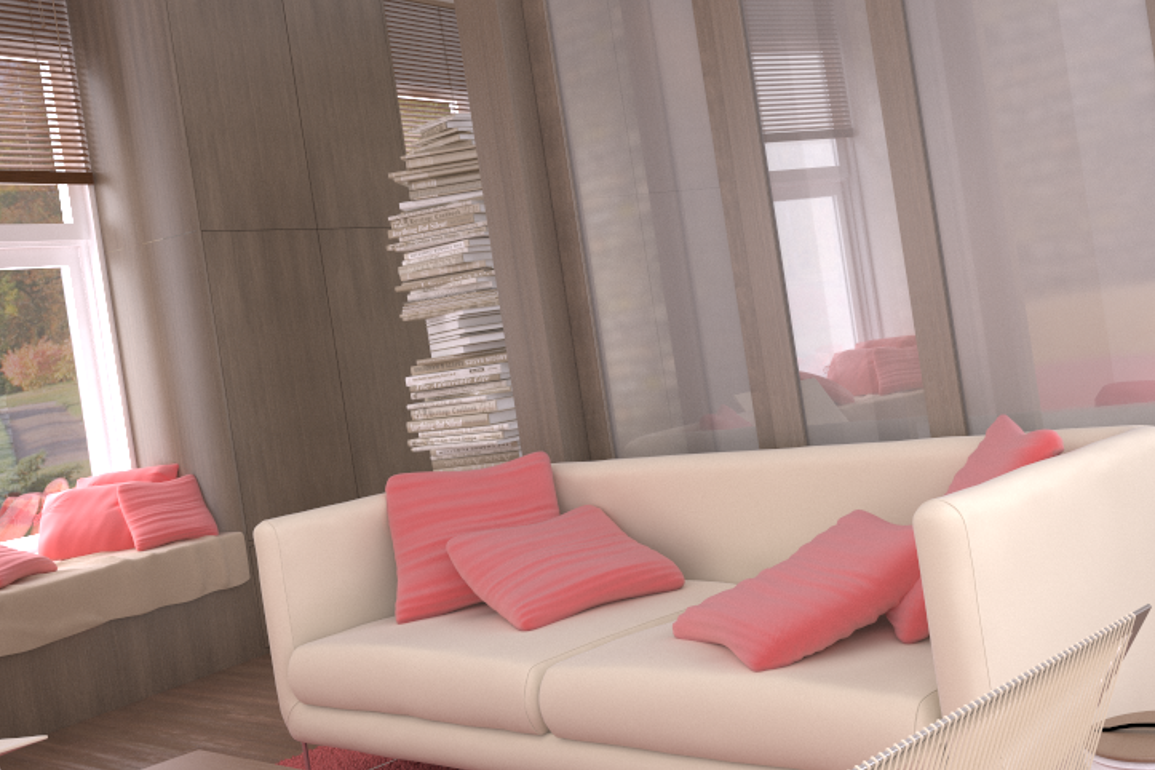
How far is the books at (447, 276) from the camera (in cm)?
576.1
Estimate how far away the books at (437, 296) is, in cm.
577.3
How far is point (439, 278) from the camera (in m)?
5.757
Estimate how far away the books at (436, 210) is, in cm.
575.8
